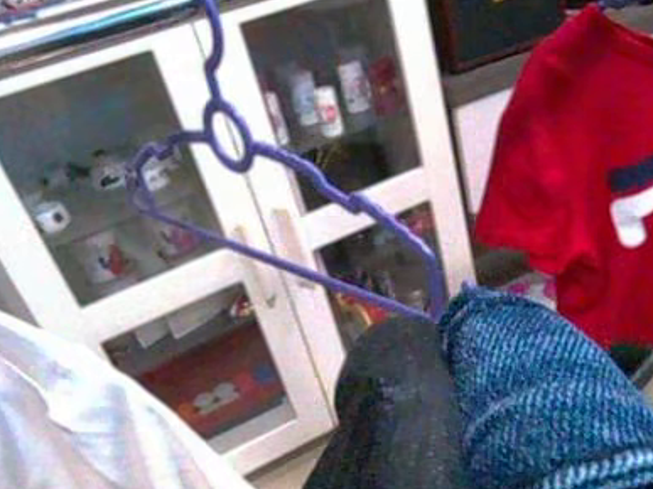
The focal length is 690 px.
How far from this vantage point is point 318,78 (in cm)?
114.5

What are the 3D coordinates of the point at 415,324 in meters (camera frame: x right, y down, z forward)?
(0.011, 0.010, 0.086)

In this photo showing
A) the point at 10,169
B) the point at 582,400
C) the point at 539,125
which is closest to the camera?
the point at 582,400

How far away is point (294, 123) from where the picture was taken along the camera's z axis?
1150mm

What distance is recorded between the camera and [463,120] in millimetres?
1204

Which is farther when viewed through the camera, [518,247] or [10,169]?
[10,169]

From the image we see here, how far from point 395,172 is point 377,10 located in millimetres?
273

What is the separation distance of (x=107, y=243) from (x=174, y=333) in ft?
0.59

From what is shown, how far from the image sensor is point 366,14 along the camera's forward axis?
111.2cm

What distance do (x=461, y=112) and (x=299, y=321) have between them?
45.9 centimetres

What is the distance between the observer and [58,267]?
1.03 m

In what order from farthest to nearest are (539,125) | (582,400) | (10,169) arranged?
(10,169)
(539,125)
(582,400)

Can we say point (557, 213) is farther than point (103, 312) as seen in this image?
No

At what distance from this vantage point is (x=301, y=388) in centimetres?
123.4

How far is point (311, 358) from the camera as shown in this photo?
1.22m

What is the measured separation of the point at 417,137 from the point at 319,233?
234 millimetres

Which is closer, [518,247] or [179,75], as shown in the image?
[518,247]

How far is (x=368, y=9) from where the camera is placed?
1.11m

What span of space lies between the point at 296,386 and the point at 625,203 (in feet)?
2.45

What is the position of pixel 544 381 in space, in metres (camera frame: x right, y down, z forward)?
(0.023, 0.015, 0.071)

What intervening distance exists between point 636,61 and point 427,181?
0.64 metres

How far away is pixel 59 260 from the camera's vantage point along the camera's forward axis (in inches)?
41.61

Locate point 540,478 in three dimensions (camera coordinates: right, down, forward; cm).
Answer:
(1.9, 2.1, 5.9)
